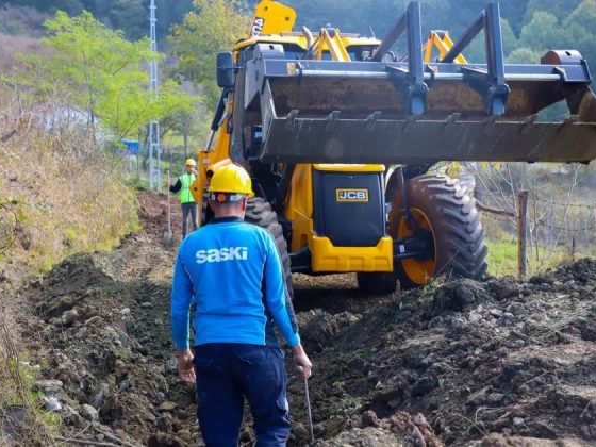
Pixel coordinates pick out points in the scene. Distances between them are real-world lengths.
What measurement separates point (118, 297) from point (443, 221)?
3750 millimetres

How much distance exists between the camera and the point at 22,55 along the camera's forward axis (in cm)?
2804

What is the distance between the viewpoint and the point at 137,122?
27.8 meters

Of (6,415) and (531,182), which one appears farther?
(531,182)

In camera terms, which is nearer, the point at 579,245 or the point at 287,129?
the point at 287,129

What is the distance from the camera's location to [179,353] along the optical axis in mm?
5331

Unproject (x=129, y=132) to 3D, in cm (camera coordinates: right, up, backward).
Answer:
(-519, 280, -2803)

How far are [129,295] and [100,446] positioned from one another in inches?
200

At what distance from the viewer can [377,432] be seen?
530 centimetres

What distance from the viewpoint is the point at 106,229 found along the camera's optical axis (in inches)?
731

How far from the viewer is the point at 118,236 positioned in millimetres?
19202

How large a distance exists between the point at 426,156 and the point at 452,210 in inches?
71.6

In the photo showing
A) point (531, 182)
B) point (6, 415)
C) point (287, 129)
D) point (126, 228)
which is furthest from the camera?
point (531, 182)

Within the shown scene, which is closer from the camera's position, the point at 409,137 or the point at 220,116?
the point at 409,137

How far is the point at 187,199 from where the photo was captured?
1831 centimetres

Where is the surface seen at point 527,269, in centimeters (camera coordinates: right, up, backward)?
(325, -66, -1316)

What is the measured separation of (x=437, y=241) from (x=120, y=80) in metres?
19.4

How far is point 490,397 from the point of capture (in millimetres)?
5600

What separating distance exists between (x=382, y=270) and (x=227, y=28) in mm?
30924

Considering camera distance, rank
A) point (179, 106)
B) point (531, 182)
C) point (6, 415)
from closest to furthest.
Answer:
point (6, 415) → point (531, 182) → point (179, 106)

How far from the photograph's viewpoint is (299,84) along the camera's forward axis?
8.70 metres

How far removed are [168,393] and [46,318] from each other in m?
2.61

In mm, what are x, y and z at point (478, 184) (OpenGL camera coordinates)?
(4297, 926, -22043)
